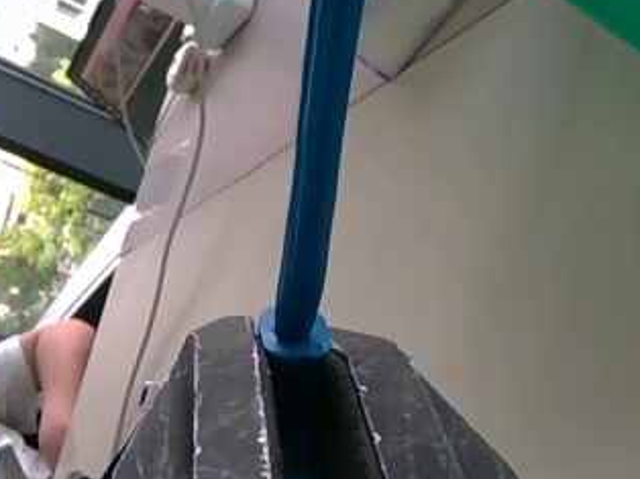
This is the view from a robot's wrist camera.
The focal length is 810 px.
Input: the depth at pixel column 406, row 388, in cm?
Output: 7.9 centimeters
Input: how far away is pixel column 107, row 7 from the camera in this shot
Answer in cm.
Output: 100.6 centimeters
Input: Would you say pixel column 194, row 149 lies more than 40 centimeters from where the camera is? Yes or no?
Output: yes
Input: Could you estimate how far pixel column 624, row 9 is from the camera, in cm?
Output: 17.7 centimeters
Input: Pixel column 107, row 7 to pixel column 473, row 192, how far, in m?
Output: 0.815 meters
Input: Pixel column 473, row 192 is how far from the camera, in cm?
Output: 30.6 centimeters
